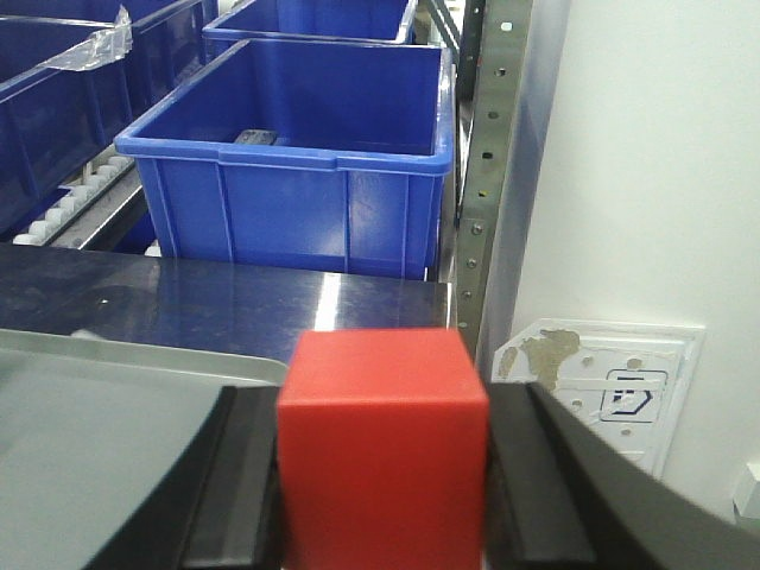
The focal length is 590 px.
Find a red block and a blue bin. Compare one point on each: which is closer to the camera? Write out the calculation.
Red block: pixel (384, 409), depth ~ 8.5 cm
Blue bin: pixel (341, 196), depth ~ 61.2 cm
Comparison: 8.5 < 61.2
Closer: red block
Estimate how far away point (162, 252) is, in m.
0.672
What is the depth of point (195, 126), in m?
0.756
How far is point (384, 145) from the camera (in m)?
1.026
